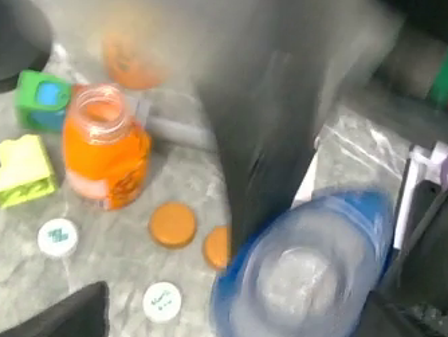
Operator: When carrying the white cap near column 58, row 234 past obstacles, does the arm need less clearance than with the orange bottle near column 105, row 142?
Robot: Yes.
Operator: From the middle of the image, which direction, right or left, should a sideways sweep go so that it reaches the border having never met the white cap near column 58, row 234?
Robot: Right.
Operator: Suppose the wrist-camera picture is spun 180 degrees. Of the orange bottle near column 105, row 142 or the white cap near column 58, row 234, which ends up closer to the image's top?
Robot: The white cap.
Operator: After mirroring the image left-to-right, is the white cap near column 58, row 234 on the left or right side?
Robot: Right.
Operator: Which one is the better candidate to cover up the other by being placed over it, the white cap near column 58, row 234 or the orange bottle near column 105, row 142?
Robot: The orange bottle.
